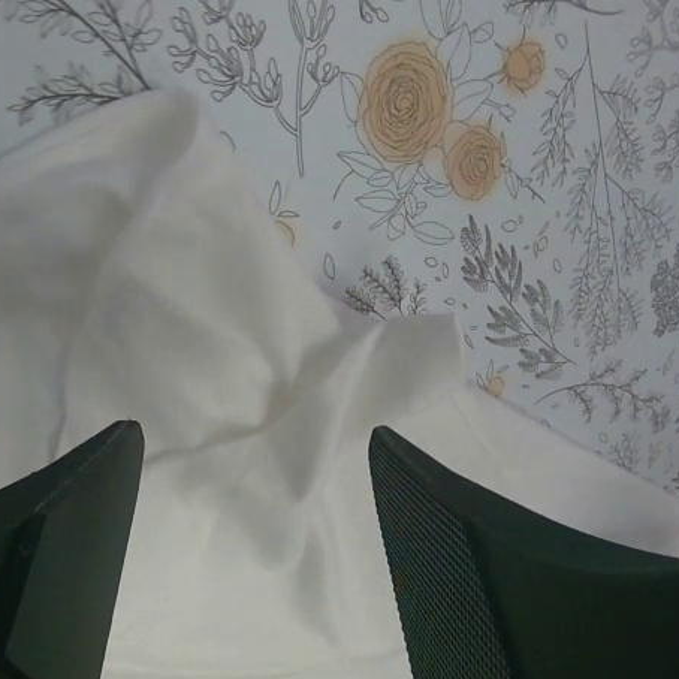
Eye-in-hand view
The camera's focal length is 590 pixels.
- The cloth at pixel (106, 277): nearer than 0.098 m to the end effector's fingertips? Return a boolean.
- True
